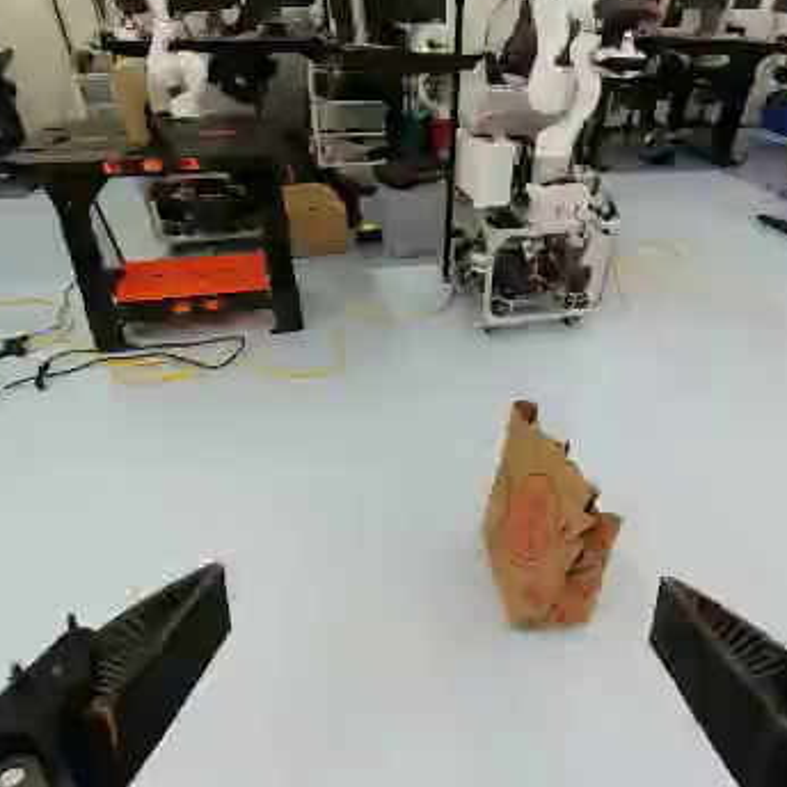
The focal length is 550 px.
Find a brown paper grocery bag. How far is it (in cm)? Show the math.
Location: (545, 529)
Edges: (524, 628), (569, 450)
Apparent size = sqrt((569 - 524)^2 + (628 - 450)^2) = 184 px
Actual size ≈ 37.6 cm
Distance from the camera = focal length * actual size / apparent size = 550 * 37.6 / 184 = 112.4 cm
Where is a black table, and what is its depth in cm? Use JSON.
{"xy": [184, 165], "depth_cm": 160.8}
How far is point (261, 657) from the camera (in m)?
1.101
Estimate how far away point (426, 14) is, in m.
2.254
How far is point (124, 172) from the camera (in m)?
1.582
